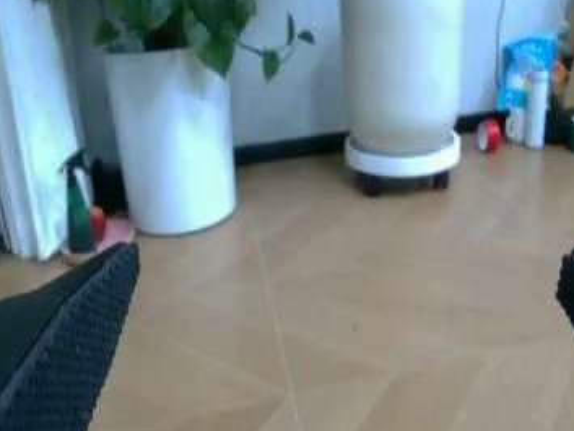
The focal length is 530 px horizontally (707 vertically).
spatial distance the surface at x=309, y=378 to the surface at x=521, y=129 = 1.45 meters
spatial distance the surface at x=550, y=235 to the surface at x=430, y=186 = 0.46 meters
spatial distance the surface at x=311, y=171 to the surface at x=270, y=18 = 0.46 meters
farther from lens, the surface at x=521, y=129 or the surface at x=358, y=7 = the surface at x=521, y=129
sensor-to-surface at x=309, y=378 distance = 1.02 meters
